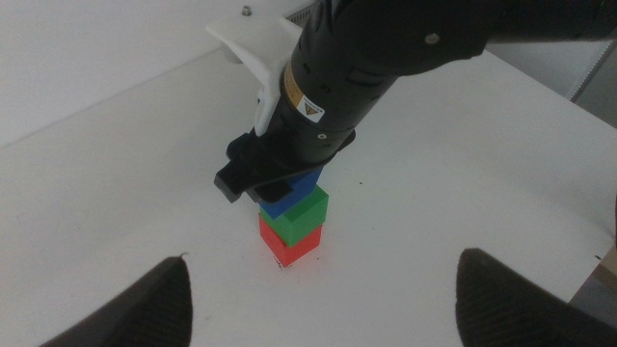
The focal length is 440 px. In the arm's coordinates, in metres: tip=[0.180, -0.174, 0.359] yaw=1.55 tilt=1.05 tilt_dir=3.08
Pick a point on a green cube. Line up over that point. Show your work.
Green cube: pixel (304, 214)
Spot straight below the gripper: below the image
Offset right in the image ≈ 0.005 m
Offset up in the image ≈ 0.175 m
Image right, in the arm's axes = (cos(yaw), sin(yaw)) = (cos(1.55), sin(1.55)) = (0.021, 1.000)
Image up, in the arm's axes = (-sin(yaw), cos(yaw)) = (-1.000, 0.021)
Move = offset right * image right + offset up * image up = 0.005 * (0.021, 1.000) + 0.175 * (-1.000, 0.021) = (-0.175, 0.009) m
Target = tip + move = (0.180, -0.174) + (-0.175, 0.009) = (0.005, -0.165) m
Distance to move = sqrt((-0.175)^2 + 0.009^2) = 0.175 m
Lined up before moving (within 0.02 m)? 0.175 >= 0.02, so no
